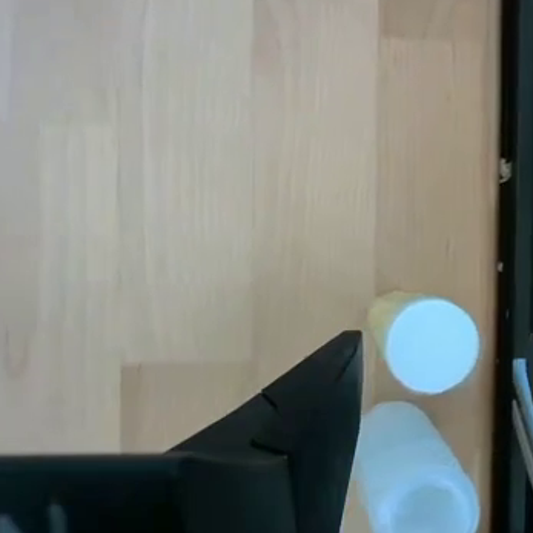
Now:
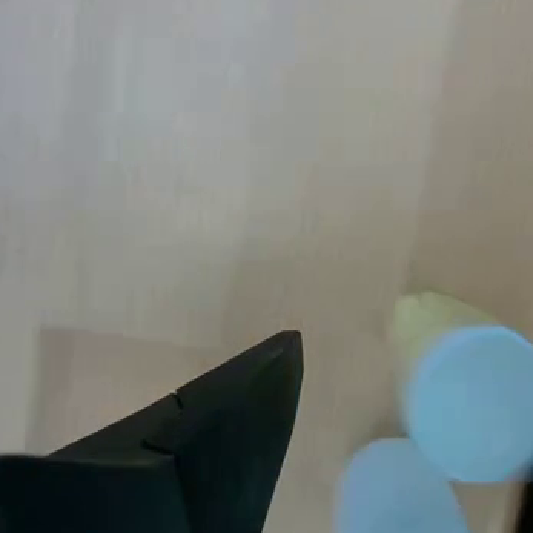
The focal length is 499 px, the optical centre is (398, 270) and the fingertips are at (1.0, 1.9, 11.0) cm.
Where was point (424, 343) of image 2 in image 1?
[388, 321]
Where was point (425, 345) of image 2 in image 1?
[389, 322]
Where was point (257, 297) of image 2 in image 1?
[273, 317]
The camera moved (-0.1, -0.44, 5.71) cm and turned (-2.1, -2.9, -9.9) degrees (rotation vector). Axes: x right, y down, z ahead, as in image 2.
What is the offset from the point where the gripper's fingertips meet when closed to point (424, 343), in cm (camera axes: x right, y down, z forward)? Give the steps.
Match in image 1: (388, 321)
Lens distortion: small
Corrected for the turn = (388, 321) rotated by (2.1, 2.9, 9.9) degrees = (406, 302)
Disparity in y = 302 − 343 = -41 px
Pixels from centre = 302 − 270 = 32 px
Depth = (focal length × move down − pixels from centre × move ahead) ÷ disparity = (499 × (-0.44) − 32 × 5.71) ÷ (-41) = (-219.56 − 182.72) ÷ (-41) = -402.28 ÷ (-41) = 9.8 cm
Right of the camera = (x − centre x) × depth ÷ focal length = (424 − 398) × 9.8 ÷ 499 = 0.5 cm
Down from the camera = (y − centre y) × depth ÷ focal length = (343 − 270) × 9.8 ÷ 499 = 1.4 cm
From the fingertips = (right, down, depth) − fingertips = (0.5, 1.4, 9.8) − (1.0, 1.9, 11.0) = (-0.5, -0.5, -1.2) cm
If I closed now, would that point be between the fingertips? yes
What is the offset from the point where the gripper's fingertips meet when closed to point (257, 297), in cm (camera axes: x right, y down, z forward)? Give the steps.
Match in image 1: (273, 317)
Lens distortion: small
Corrected for the turn = (273, 317) rotated by (2.1, 2.9, 9.9) degrees = (295, 279)
Disparity in x = 295 − 257 = 38 px
Pixels from centre = 295 − 398 = -103 px
Depth = (focal length × move right − pixels from centre × move ahead) ÷ disparity = (499 × (-0.1) − (-103) × 5.71) ÷ 38 = (-49.9 − (-588.13)) ÷ 38 = 538.23 ÷ 38 = 14.2 cm
Right of the camera = (x − centre x) × depth ÷ focal length = (257 − 398) × 14.2 ÷ 499 = -4.0 cm
Down from the camera = (y − centre y) × depth ÷ focal length = (297 − 270) × 14.2 ÷ 499 = 0.8 cm
From the fingertips = (right, down, depth) − fingertips = (-4.0, 0.8, 14.2) − (1.0, 1.9, 11.0) = (-5.0, -1.1, 3.2) cm
If I closed now, would that point be between the fingertips? no
